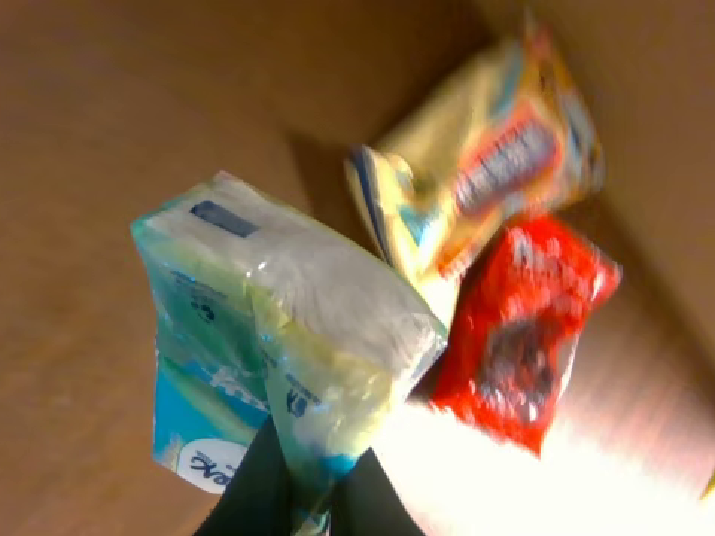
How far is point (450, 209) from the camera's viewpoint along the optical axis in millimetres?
320

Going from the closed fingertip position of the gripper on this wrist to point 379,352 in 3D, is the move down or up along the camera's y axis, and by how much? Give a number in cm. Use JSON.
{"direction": "up", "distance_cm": 2.2}

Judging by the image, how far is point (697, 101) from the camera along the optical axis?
0.355 m

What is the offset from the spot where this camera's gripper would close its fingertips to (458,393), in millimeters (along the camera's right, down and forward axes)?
(74, 48, 230)

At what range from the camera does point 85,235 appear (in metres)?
0.249

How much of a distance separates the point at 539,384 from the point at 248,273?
0.306 metres

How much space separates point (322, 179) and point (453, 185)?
0.282ft

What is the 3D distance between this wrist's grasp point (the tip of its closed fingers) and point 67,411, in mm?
210

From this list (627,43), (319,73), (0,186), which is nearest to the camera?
(0,186)

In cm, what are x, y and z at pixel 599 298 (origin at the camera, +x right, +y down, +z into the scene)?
(17.5, 2.2, 36.9)

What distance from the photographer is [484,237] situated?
0.331 meters

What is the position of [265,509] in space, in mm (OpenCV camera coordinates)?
(-12, 31, 60)

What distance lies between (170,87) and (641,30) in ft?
1.036

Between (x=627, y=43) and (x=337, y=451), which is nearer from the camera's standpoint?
(x=337, y=451)

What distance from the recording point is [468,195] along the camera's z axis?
0.330 m

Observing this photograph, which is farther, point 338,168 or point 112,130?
point 338,168

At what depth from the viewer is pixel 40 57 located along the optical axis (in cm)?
24.3

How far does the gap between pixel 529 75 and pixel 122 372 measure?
0.334m

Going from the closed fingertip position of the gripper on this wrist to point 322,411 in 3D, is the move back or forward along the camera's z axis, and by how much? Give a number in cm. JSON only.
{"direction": "back", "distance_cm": 2.2}

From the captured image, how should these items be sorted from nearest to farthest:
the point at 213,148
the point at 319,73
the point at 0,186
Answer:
the point at 0,186 < the point at 213,148 < the point at 319,73

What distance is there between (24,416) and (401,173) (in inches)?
10.02

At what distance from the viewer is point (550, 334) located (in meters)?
0.344

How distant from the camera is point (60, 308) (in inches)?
9.52

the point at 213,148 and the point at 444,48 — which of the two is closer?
the point at 213,148

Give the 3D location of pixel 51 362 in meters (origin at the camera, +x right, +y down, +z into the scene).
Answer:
(-0.161, 0.050, 0.239)

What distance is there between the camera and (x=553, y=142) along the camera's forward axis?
1.175ft
